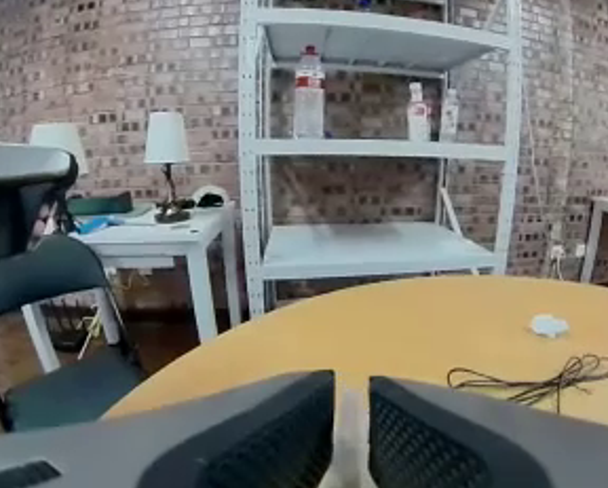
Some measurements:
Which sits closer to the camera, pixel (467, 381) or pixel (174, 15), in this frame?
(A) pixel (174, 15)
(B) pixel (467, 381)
(B) pixel (467, 381)

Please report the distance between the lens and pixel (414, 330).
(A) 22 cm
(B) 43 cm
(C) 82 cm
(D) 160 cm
(B) 43 cm

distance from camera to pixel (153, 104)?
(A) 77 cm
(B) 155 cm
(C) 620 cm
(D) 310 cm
(B) 155 cm

